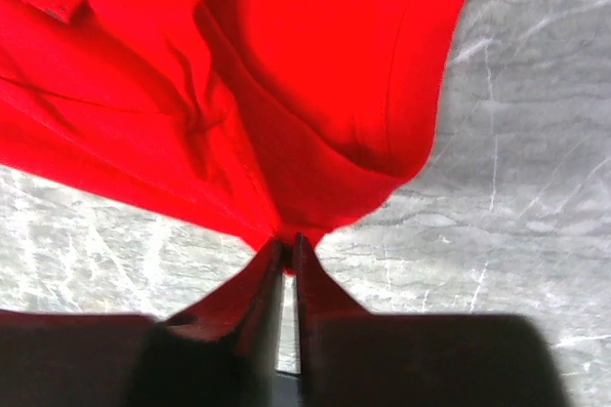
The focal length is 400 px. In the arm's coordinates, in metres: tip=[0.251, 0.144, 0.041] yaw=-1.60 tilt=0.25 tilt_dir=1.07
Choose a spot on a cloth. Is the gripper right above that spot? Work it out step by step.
Cloth: pixel (275, 83)
Spot straight below the gripper: (300, 211)
Gap right in the picture ≈ -0.010 m
Gap up in the picture ≈ 0.050 m
Picture right, in the arm's axes = (cos(yaw), sin(yaw)) = (cos(-1.60), sin(-1.60)) = (-0.029, -1.000)
Picture up, in the arm's axes = (-sin(yaw), cos(yaw)) = (1.000, -0.029)
Move = gap right * picture right + gap up * picture up = -0.010 * (-0.029, -1.000) + 0.050 * (1.000, -0.029) = (0.050, 0.009) m
Goal = tip + move = (0.251, 0.144) + (0.050, 0.009) = (0.301, 0.153) m
Length of the move = sqrt(0.050^2 + 0.009^2) = 0.051 m
Lined up (within 0.02 m)? 0.051 >= 0.02, so no
